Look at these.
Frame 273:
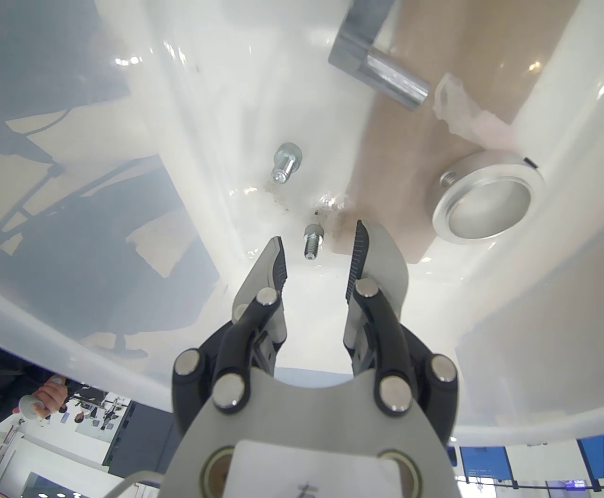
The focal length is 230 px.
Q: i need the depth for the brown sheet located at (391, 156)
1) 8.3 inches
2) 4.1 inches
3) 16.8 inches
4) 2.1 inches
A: 2) 4.1 inches
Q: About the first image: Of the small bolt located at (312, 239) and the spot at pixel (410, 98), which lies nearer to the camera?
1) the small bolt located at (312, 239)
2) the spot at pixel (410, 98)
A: 2) the spot at pixel (410, 98)
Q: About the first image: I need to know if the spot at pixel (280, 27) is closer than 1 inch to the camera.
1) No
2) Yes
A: 1) No
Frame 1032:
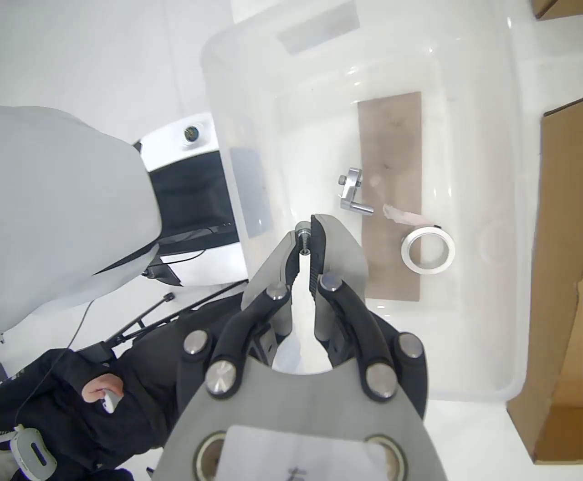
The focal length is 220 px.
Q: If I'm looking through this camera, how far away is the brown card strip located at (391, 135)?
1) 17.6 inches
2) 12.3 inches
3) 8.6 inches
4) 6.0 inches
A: 3) 8.6 inches
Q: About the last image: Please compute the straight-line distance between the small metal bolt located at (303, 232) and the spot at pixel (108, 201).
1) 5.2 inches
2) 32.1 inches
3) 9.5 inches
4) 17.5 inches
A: 3) 9.5 inches
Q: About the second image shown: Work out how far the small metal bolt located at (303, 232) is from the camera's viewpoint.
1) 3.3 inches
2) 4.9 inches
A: 2) 4.9 inches
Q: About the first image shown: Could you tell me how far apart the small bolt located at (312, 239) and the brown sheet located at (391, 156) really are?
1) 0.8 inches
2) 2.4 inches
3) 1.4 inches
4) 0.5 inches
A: 2) 2.4 inches
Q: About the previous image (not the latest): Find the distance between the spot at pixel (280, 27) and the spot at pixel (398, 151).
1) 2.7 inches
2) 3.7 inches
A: 1) 2.7 inches
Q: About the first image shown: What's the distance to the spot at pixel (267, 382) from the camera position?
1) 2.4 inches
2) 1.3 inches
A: 1) 2.4 inches
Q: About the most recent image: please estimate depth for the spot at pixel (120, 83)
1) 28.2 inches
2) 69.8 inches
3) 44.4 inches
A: 3) 44.4 inches
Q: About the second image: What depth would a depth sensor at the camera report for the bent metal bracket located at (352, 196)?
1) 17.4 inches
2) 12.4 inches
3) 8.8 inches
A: 3) 8.8 inches
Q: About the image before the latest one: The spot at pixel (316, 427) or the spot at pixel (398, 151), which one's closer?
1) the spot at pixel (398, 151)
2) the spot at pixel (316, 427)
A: 2) the spot at pixel (316, 427)
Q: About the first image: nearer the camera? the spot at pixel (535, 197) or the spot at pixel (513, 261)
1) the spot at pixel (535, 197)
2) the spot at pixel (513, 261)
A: 1) the spot at pixel (535, 197)
